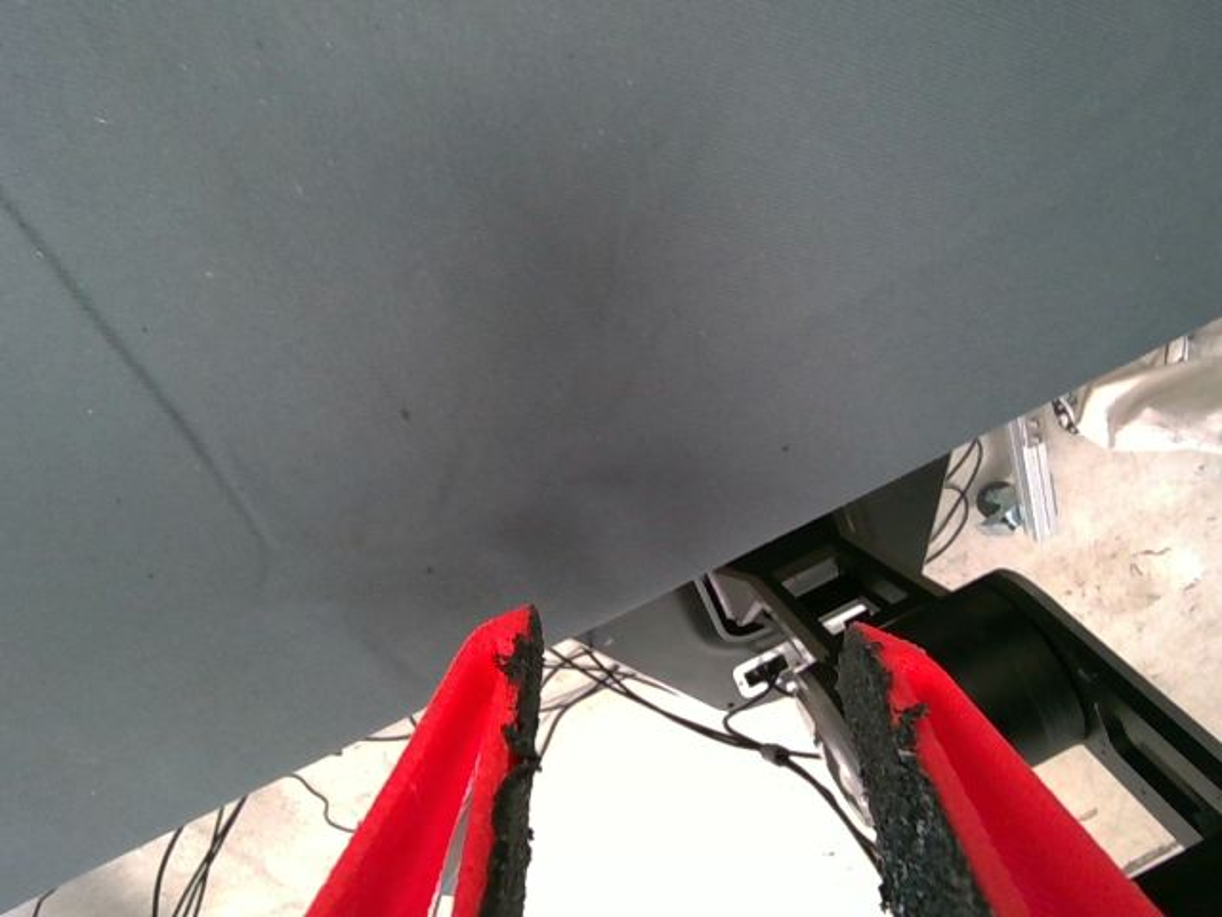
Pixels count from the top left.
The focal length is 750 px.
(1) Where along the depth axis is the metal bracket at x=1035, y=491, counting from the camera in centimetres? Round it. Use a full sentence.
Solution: From the viewpoint of this photo, the metal bracket at x=1035, y=491 is 124 cm away.
